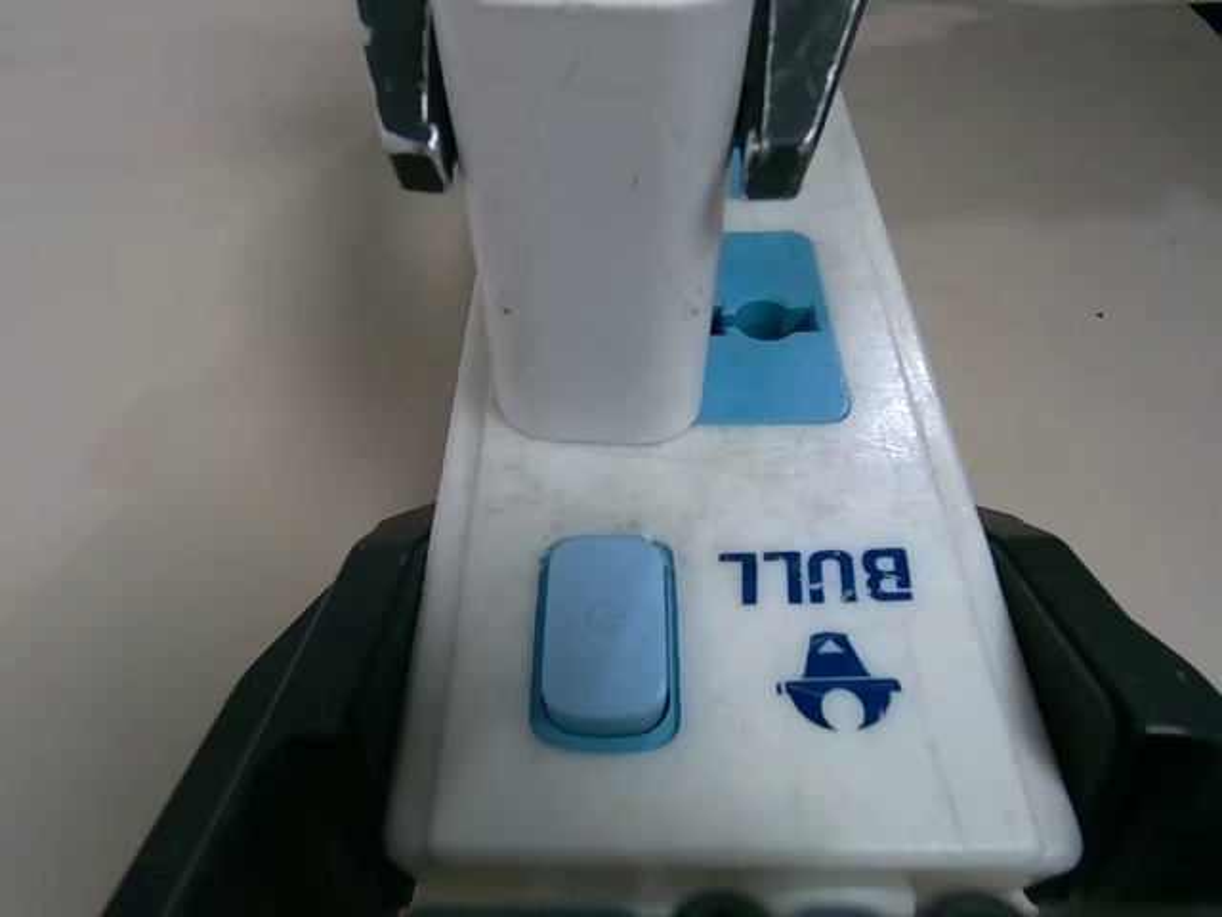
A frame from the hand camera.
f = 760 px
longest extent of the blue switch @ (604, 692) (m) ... 0.020
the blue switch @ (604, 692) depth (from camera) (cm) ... 6.7
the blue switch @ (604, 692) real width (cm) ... 1.3
